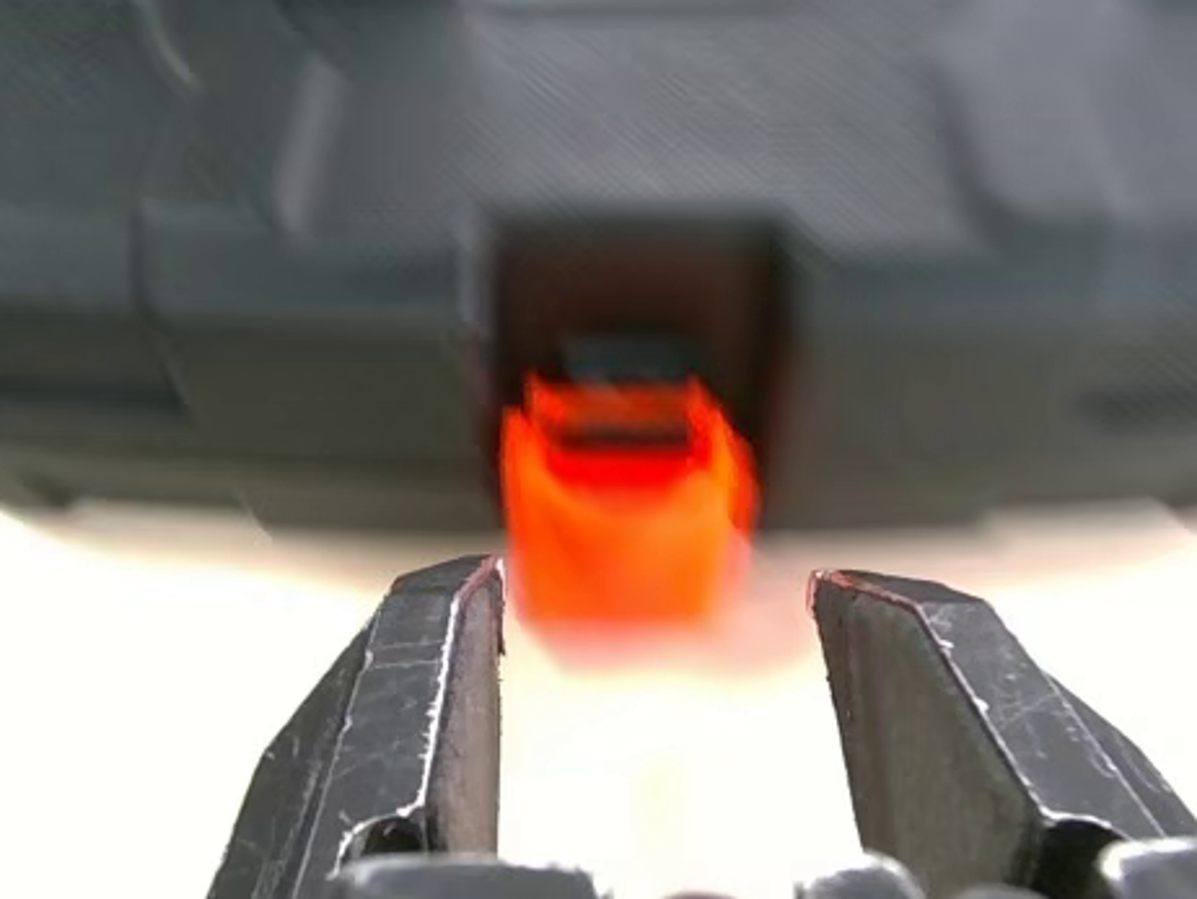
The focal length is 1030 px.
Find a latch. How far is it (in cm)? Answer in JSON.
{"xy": [628, 493], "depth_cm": 12.8}
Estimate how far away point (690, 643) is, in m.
0.162
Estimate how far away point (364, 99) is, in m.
0.126
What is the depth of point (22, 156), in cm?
12.5
